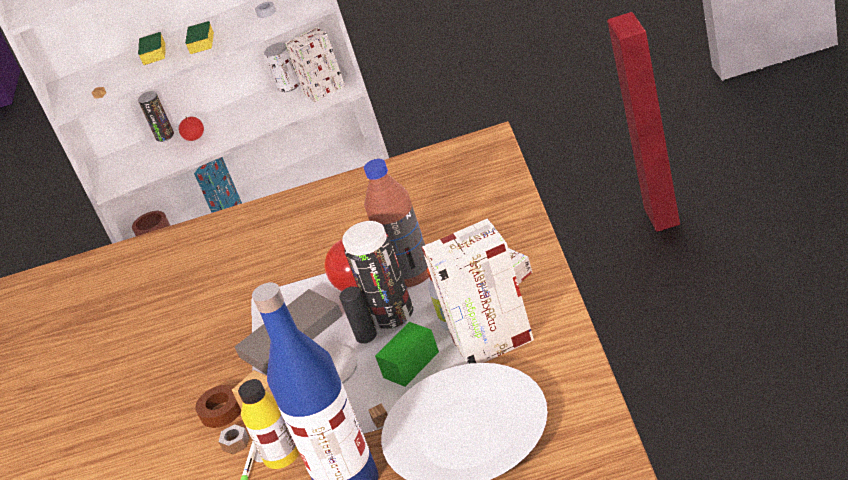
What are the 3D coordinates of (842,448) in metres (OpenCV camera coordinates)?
(0.780, 0.389, 2.369)

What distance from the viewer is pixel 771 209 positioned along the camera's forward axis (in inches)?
117.01

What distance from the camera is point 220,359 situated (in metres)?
1.768

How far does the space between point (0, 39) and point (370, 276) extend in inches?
133.71

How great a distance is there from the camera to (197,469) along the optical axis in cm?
160.3

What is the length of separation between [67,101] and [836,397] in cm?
195.7

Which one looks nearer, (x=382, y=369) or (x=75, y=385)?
(x=382, y=369)

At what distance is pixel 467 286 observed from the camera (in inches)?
61.02

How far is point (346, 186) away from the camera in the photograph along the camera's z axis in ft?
6.679

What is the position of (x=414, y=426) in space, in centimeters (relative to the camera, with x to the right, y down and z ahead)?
(-1.2, 22.8, 155.1)

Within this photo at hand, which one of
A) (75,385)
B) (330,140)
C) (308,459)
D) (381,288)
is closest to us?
(308,459)

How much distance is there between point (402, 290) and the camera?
1699 mm

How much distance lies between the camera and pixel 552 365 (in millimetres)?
1585

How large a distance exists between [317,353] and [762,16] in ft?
7.637

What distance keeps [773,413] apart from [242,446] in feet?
4.147

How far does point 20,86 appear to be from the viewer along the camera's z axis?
464.1 centimetres

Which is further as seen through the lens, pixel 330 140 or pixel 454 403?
pixel 330 140
